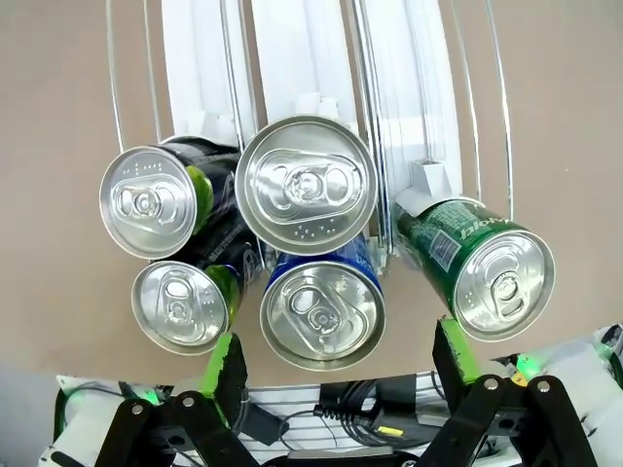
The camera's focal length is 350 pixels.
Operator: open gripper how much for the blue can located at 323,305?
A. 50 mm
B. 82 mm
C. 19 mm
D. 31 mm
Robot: A
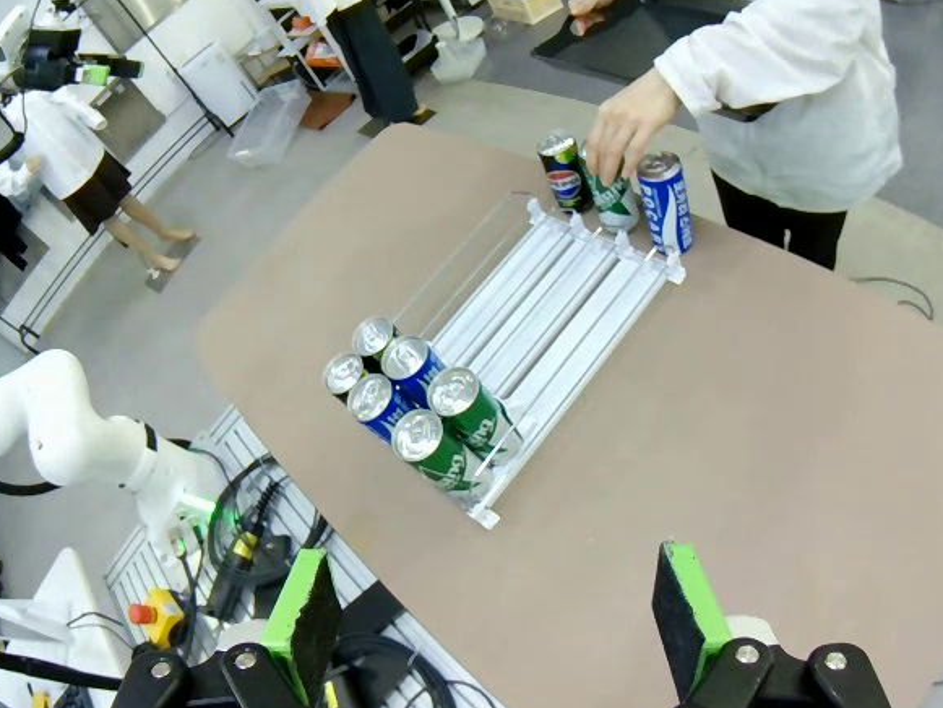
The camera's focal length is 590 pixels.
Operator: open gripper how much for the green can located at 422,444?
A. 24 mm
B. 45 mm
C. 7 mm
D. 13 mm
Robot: B
